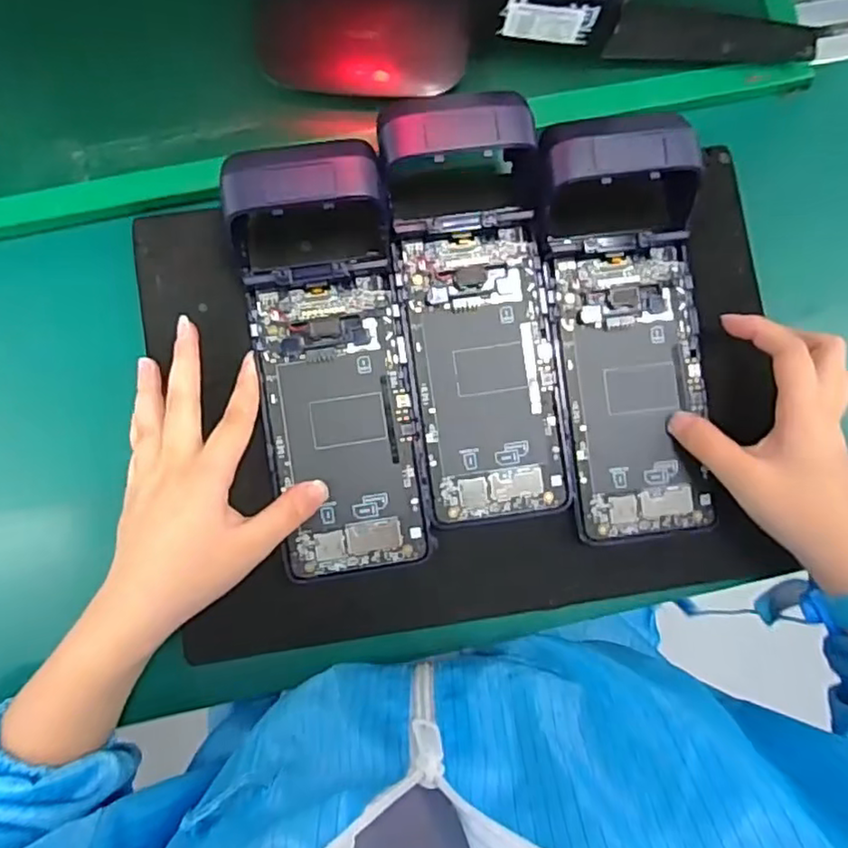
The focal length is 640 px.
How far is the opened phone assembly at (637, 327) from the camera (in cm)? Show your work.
Edge pixels: (619, 116), (632, 536)
Actual size ≈ 22.8 cm
Apparent size = √((632 − 619)² + (536 − 116)²) = 420 px
Distance = focal length × actual size ÷ apparent size = 640 × 22.8 ÷ 420 = 34.7 cm
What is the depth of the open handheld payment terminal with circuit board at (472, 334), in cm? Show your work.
Edge pixels: (452, 94), (508, 515)
Actual size ≈ 22.2 cm
Apparent size = √((508 − 452)² + (515 − 94)²) = 425 px
Distance = focal length × actual size ÷ apparent size = 640 × 22.2 ÷ 425 = 33.4 cm
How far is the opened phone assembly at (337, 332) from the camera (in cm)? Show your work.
Edge pixels: (292, 145), (365, 569)
Actual size ≈ 23.3 cm
Apparent size = √((365 − 292)² + (569 − 145)²) = 430 px
Distance = focal length × actual size ÷ apparent size = 640 × 23.3 ÷ 430 = 34.7 cm
